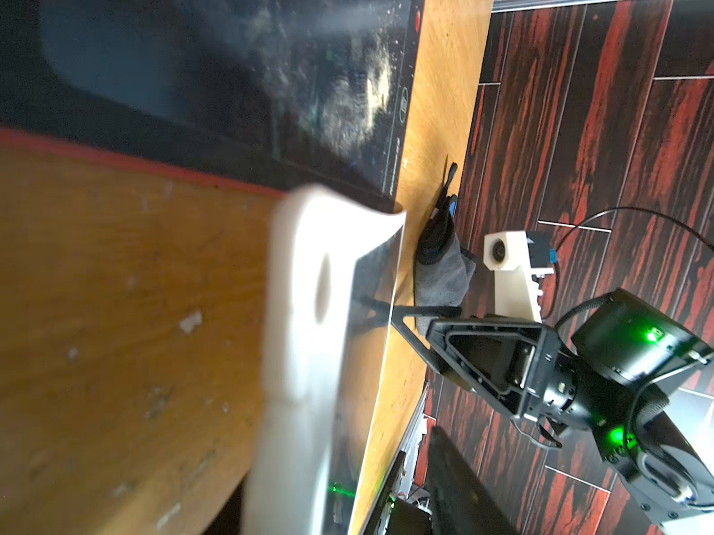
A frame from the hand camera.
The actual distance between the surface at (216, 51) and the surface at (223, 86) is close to 0.8 centimeters.
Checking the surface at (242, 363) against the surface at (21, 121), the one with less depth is the surface at (21, 121).
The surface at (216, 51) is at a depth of 7.8 centimeters.
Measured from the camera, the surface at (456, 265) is 37.2 centimeters away.
